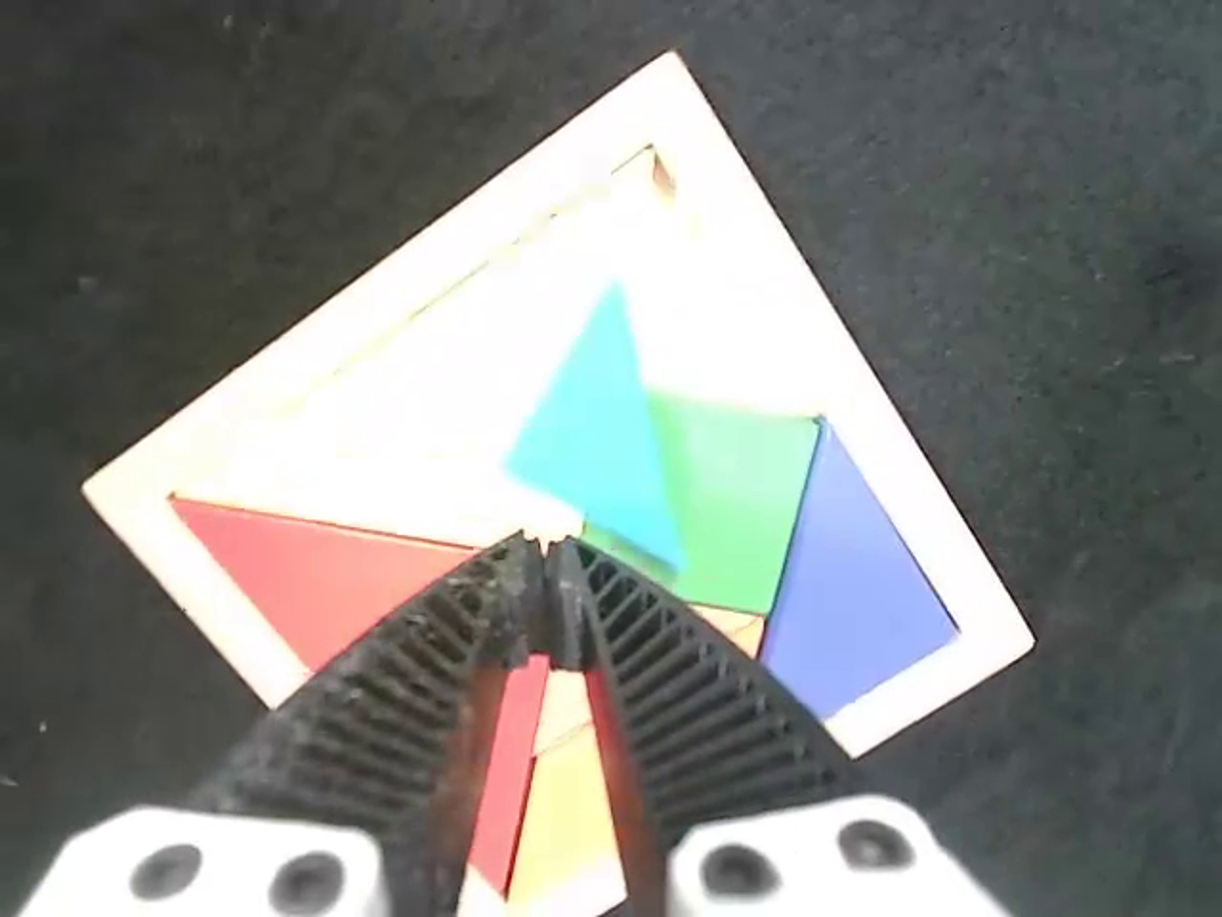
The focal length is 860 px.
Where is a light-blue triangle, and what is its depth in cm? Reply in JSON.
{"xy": [596, 430], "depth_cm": 15.3}
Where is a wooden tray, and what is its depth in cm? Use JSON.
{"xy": [384, 287], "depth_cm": 14.7}
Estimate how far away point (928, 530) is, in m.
0.163
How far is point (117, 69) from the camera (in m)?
0.139
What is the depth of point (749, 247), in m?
0.147
